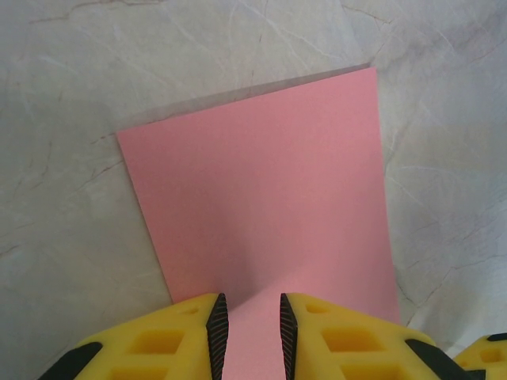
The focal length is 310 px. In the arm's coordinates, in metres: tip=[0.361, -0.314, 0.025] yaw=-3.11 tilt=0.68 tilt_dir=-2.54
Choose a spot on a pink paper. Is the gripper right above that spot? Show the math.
Pink paper: pixel (261, 190)
Where the gripper would land: (241, 301)
Gap right in the picture ≈ 0.007 m
Gap up in the picture ≈ 0.035 m
Picture right, in the arm's axes = (cos(yaw), sin(yaw)) = (cos(-3.11), sin(-3.11)) = (-1.000, -0.032)
Picture up, in the arm's axes = (-sin(yaw), cos(yaw)) = (0.032, -1.000)
Move = gap right * picture right + gap up * picture up = 0.007 * (-1.000, -0.032) + 0.035 * (0.032, -1.000) = (-0.006, -0.035) m
Goal = tip + move = (0.361, -0.314) + (-0.006, -0.035) = (0.355, -0.349) m
Length of the move = sqrt((-0.006)^2 + (-0.035)^2) = 0.036 m
Lined up (within 0.02 m)? 0.036 >= 0.02, so no
